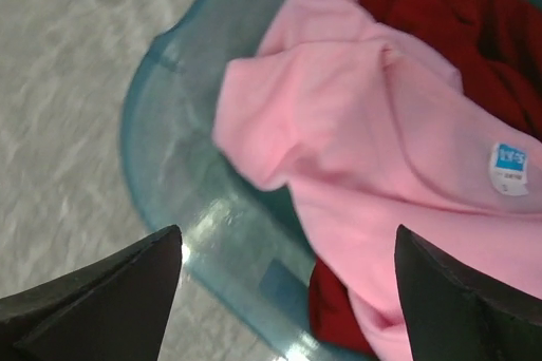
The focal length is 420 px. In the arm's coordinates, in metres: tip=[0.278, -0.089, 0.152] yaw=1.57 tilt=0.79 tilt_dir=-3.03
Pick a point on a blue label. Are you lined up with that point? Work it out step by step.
Blue label: pixel (511, 158)
Where the gripper would land, going straight down: (311, 206)
Error right in the picture ≈ 0.109 m
Error up in the picture ≈ 0.028 m
Picture right, in the arm's axes = (cos(yaw), sin(yaw)) = (cos(1.57), sin(1.57)) = (0.001, 1.000)
Picture up, in the arm's axes = (-sin(yaw), cos(yaw)) = (-1.000, 0.001)
Move = error right · picture right + error up · picture up = 0.109 · (0.001, 1.000) + 0.028 · (-1.000, 0.001) = (-0.028, 0.109) m
New position = tip + move = (0.278, -0.089) + (-0.028, 0.109) = (0.250, 0.020) m
Distance to move = √((-0.028)² + 0.109²) = 0.113 m
Lined up (within 0.02 m)? 0.113 ≥ 0.02, so no
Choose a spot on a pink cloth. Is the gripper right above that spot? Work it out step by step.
Pink cloth: pixel (348, 113)
Where the gripper would land, going straight down: (311, 206)
Error right in the picture ≈ 0.020 m
Error up in the picture ≈ 0.052 m
Picture right, in the arm's axes = (cos(yaw), sin(yaw)) = (cos(1.57), sin(1.57)) = (0.001, 1.000)
Picture up, in the arm's axes = (-sin(yaw), cos(yaw)) = (-1.000, 0.001)
Move = error right · picture right + error up · picture up = 0.020 · (0.001, 1.000) + 0.052 · (-1.000, 0.001) = (-0.052, 0.020) m
New position = tip + move = (0.278, -0.089) + (-0.052, 0.020) = (0.226, -0.069) m
Distance to move = √((-0.052)² + 0.020²) = 0.056 m
Lined up (within 0.02 m)? 0.056 ≥ 0.02, so no
